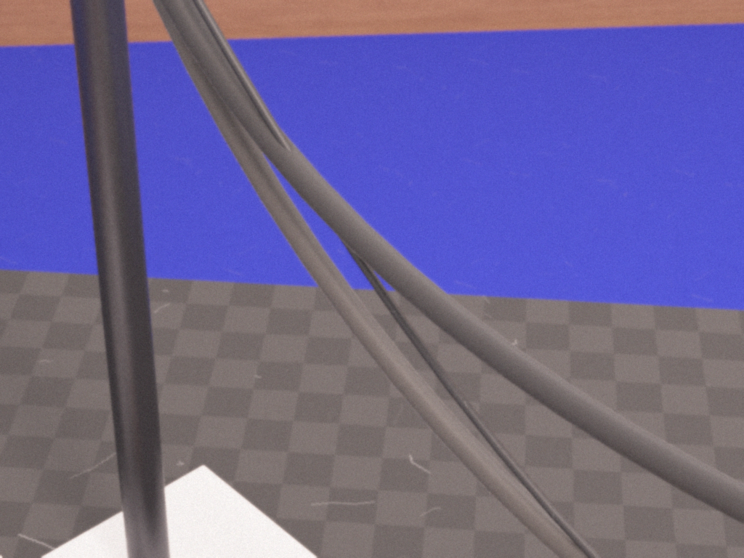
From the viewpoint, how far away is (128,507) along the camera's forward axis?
2.314 feet

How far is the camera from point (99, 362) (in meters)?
0.886

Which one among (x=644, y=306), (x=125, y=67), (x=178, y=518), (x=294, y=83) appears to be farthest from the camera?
(x=294, y=83)

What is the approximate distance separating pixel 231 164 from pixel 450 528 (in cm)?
205.1

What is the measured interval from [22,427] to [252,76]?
224.1 cm

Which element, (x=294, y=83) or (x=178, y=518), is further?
(x=294, y=83)

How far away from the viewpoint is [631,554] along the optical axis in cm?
77.7

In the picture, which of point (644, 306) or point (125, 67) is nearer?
point (125, 67)

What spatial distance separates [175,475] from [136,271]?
0.206 metres

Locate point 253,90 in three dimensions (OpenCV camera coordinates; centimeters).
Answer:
(-3.7, -5.9, 52.7)

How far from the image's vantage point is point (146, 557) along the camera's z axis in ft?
2.363

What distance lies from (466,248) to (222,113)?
207.7 centimetres

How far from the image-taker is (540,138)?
2878mm

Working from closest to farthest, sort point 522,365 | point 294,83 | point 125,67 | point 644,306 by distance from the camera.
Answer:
1. point 522,365
2. point 125,67
3. point 644,306
4. point 294,83

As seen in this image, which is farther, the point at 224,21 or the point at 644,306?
the point at 224,21

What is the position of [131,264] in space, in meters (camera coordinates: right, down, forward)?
(-0.090, -0.005, 0.633)

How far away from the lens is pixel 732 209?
8.877ft

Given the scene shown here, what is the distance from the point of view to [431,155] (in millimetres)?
2829

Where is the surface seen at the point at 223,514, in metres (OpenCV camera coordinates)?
(-0.068, 0.108, 0.774)

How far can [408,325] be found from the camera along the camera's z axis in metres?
0.514

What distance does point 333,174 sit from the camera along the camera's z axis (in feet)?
9.118

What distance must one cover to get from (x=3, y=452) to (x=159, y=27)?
237.5cm

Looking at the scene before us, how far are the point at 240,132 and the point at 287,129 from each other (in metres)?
2.363
